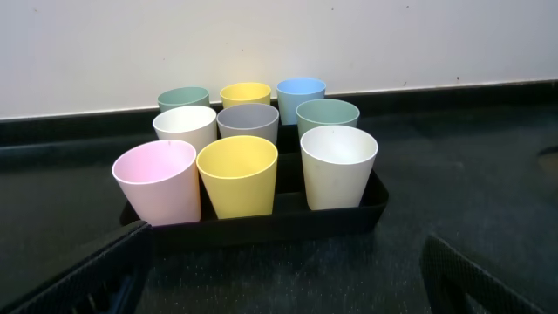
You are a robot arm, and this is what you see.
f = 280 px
<question>open gripper how much for the pink cup at pixel (153, 169)?
A) 2.5 in
B) 1.5 in</question>
<answer>A) 2.5 in</answer>
<question>open gripper how much for the yellow cup at pixel (237, 160)?
A) 1.3 in
B) 2.6 in
C) 1.8 in</question>
<answer>B) 2.6 in</answer>
<question>open gripper how much for the white cup at pixel (340, 147)?
A) 2.4 in
B) 4.8 in</question>
<answer>A) 2.4 in</answer>
<question>How far is the black tray at pixel (293, 223) from the white cup at pixel (340, 147)?
A) 3.6 in
B) 2.1 in
C) 1.3 in</question>
<answer>A) 3.6 in</answer>
<question>Depth of the white cup at pixel (340, 147) from the viewer?
A) 7.7 in
B) 11.5 in
C) 17.1 in
D) 5.2 in</question>
<answer>B) 11.5 in</answer>
